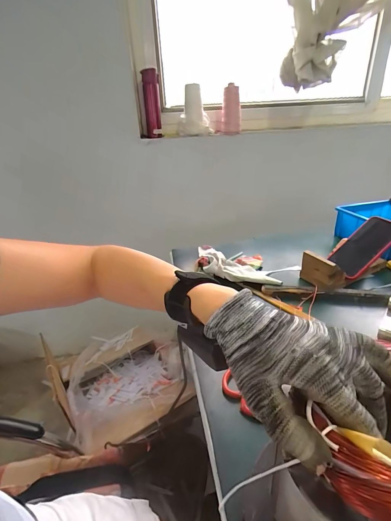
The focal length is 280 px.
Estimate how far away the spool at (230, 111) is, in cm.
104.6
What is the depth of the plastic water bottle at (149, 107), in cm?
102.1
